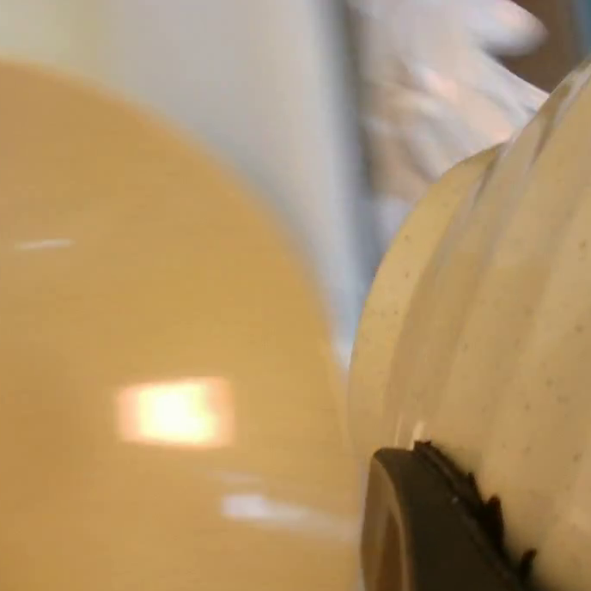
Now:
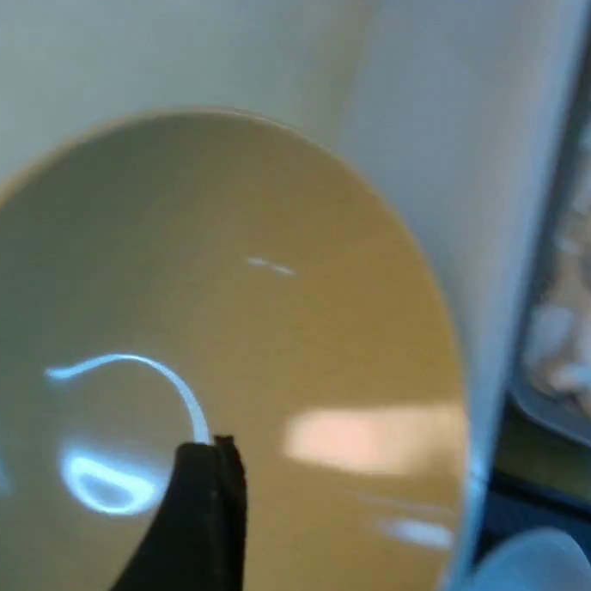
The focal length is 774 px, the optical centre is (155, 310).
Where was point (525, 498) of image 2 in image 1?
hidden
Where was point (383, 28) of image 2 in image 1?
out of view
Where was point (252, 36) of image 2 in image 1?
out of view
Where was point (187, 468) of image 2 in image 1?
on the gripper
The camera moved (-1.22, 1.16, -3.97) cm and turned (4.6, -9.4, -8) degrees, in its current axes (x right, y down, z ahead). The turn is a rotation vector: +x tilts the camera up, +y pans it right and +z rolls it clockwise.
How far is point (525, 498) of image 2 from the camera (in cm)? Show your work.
In image 1: hidden, so can't triangulate
Depth by eye ≈ 48.5 cm
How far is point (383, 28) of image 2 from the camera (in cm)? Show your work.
In image 1: out of view, so can't triangulate
Depth by eye ≈ 47.3 cm
